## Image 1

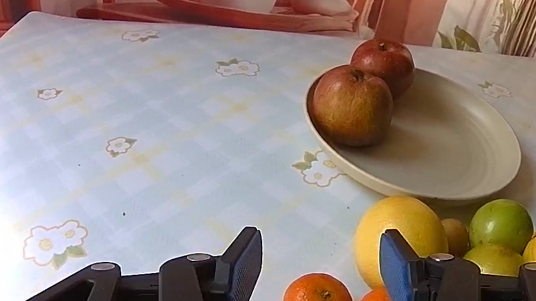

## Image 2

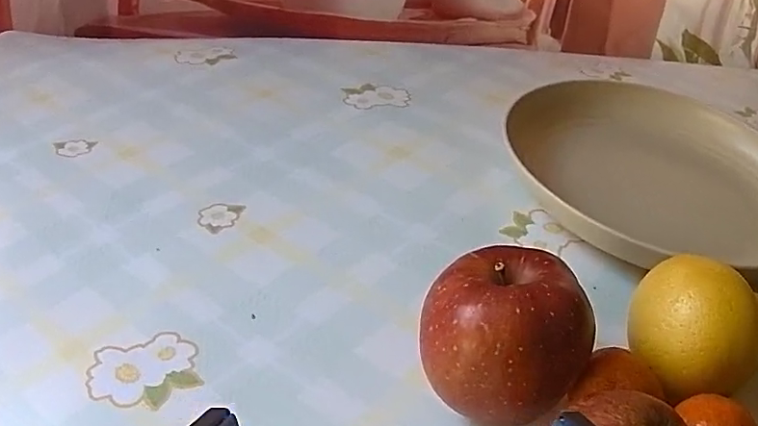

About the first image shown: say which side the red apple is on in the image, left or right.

right

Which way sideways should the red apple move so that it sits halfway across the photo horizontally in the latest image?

left

